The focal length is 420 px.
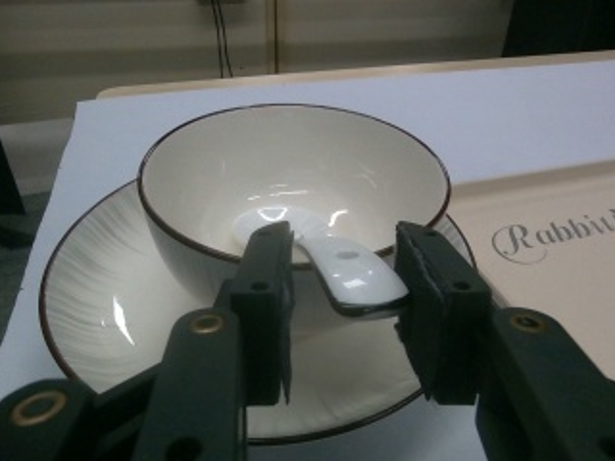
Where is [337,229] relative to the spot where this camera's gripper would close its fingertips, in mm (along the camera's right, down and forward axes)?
(5, -8, 86)

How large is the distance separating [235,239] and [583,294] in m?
0.172

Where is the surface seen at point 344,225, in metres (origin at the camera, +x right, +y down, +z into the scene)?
(0.018, -0.002, 0.200)

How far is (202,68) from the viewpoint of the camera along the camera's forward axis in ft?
4.440

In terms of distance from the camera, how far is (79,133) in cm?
34.0

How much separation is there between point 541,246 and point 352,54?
144.0cm

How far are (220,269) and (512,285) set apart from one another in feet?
0.514

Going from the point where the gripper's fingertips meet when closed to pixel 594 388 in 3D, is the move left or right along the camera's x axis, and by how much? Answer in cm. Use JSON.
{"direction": "right", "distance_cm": 2.8}

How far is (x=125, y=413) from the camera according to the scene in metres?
0.060

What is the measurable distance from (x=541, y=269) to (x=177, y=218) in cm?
18.5

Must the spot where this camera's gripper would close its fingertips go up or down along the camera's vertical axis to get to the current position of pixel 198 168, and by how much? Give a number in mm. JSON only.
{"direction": "up", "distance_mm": 35}

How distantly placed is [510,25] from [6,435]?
1556mm

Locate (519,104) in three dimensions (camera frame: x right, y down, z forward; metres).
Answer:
(0.207, -0.123, 0.407)

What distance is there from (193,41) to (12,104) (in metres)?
0.583

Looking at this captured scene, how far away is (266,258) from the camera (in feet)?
0.283

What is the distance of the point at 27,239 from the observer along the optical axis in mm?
1176

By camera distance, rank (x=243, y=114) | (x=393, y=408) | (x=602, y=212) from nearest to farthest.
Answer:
(x=393, y=408) < (x=243, y=114) < (x=602, y=212)

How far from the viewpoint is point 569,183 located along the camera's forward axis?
0.943ft

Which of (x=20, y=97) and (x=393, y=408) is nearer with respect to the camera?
(x=393, y=408)

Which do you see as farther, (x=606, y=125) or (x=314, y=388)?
(x=606, y=125)

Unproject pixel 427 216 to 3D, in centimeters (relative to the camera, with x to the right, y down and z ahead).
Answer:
(4.4, -0.5, 15.4)

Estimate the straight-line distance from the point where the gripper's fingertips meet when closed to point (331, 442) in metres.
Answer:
0.076

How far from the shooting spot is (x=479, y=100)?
413mm

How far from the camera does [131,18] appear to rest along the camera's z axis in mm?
1211

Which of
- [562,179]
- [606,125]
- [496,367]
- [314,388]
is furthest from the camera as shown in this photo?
[606,125]

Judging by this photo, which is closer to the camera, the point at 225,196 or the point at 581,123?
the point at 225,196

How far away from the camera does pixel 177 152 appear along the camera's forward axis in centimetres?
17.5
